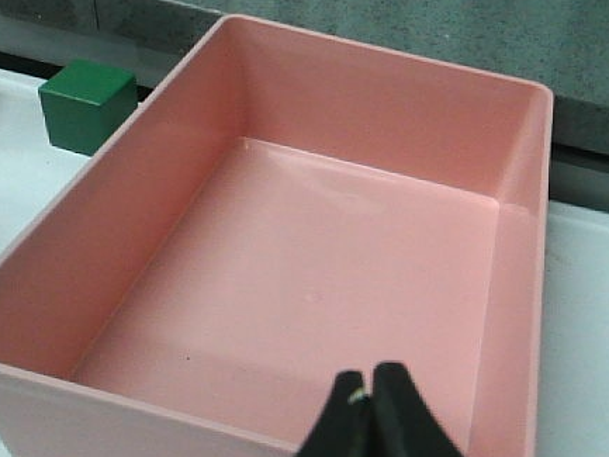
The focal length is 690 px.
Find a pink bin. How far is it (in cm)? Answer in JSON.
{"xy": [318, 206], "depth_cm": 50.8}
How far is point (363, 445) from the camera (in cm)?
8.7
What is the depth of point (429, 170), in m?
0.542
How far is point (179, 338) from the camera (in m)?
0.402
